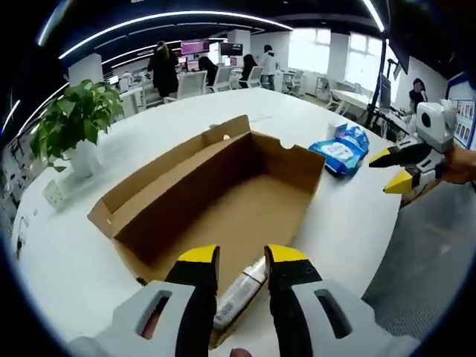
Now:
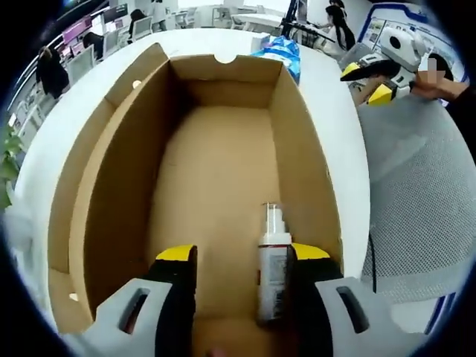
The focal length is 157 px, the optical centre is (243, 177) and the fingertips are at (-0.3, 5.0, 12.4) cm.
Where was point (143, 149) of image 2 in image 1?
[210, 185]
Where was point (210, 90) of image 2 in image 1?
[274, 164]
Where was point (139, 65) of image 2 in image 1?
[231, 125]
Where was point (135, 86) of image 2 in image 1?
[225, 139]
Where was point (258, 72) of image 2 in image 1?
[307, 162]
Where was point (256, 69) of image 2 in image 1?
[305, 160]
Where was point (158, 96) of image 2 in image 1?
[235, 155]
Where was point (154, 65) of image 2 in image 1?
[240, 131]
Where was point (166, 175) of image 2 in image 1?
[217, 209]
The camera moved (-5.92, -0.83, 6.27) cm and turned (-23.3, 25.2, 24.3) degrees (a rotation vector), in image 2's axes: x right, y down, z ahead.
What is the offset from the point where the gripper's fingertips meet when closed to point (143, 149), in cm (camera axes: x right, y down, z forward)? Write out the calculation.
Match in image 1: (210, 185)
Lens distortion: too large to triangulate
Depth ≈ 13.6 cm
Right of the camera ≈ -10.3 cm
Down from the camera ≈ -2.8 cm
From the fingertips = (right, down, depth) - fingertips = (-10.3, -2.8, 13.6) - (-0.3, 5.0, 12.4) = (-10.0, -7.8, 1.2) cm
Would the fingertips close on that exact spot? no
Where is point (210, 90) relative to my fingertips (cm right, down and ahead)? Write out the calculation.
Match in image 1: (274, 164)
Lens distortion: too large to triangulate
Depth ≈ 19.6 cm
Right of the camera ≈ -4.8 cm
Down from the camera ≈ -12.4 cm
From the fingertips = (right, down, depth) - fingertips = (-4.8, -12.4, 19.6) - (-0.3, 5.0, 12.4) = (-4.5, -17.4, 7.2) cm
Would the fingertips close on that exact spot? no
